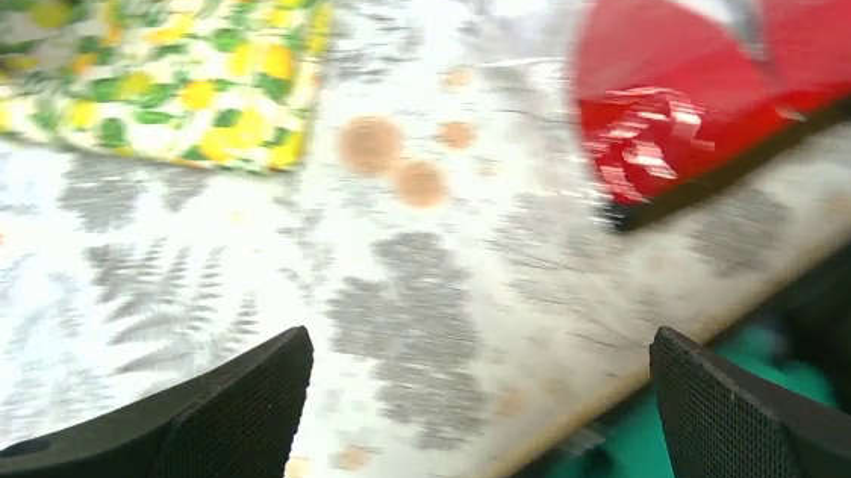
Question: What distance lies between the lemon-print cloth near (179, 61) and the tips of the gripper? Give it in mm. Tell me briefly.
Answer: 322 millimetres in a straight line.

